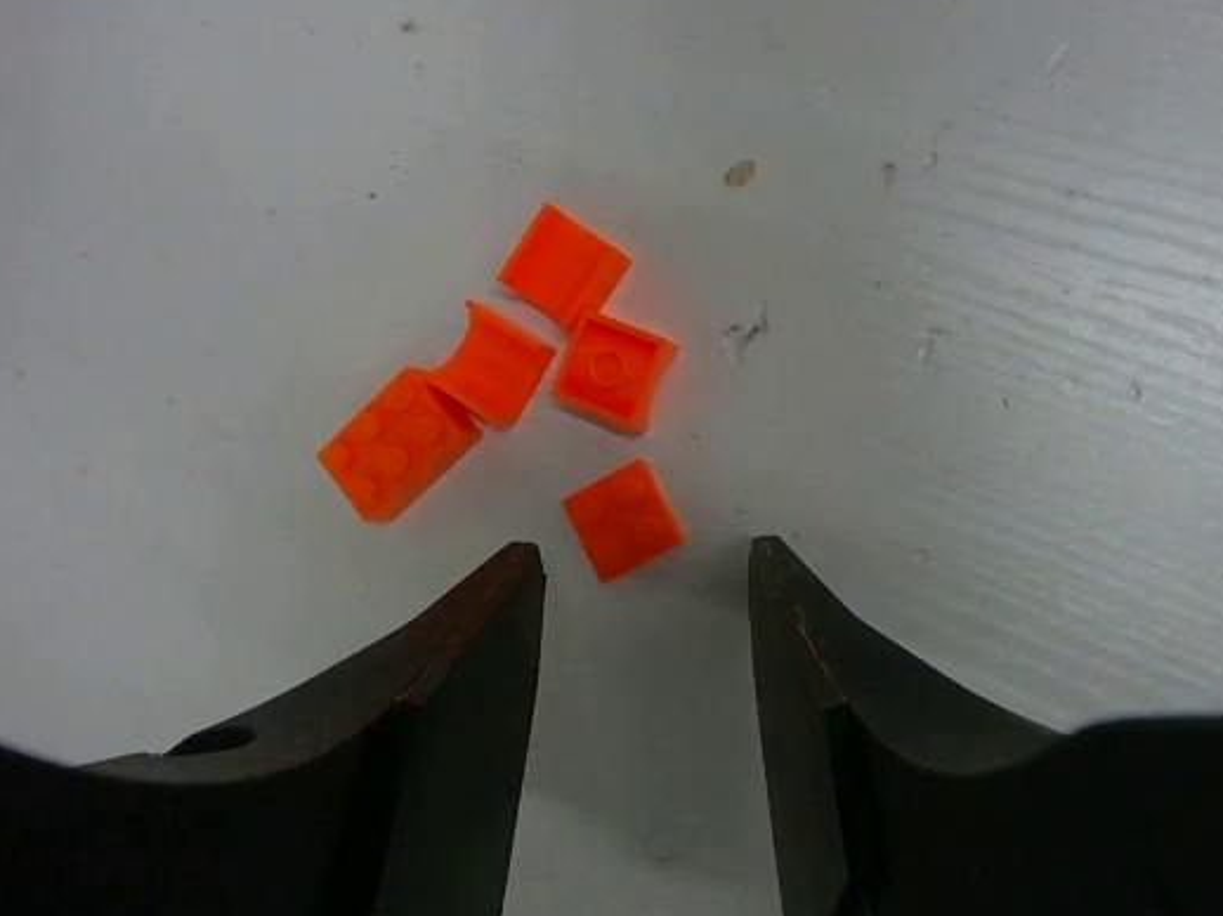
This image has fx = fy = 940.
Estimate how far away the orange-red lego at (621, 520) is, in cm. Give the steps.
Physical size ≈ 1.6 cm
Opposite edges: (580, 541), (665, 499)
Size in the image = sqrt((665 - 580)^2 + (541 - 499)^2) = 95 px
Distance from the camera = focal length * physical size / size in the image = 940 * 1.6 / 95 = 15.8 cm
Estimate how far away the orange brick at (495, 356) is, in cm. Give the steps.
Physical size ≈ 1.6 cm
Opposite edges: (469, 409), (511, 325)
Size in the image = sqrt((511 - 469)^2 + (409 - 325)^2) = 94 px
Distance from the camera = focal length * physical size / size in the image = 940 * 1.6 / 94 = 16.0 cm
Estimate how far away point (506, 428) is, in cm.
16.5
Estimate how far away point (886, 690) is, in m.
0.085
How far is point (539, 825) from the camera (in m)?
0.161
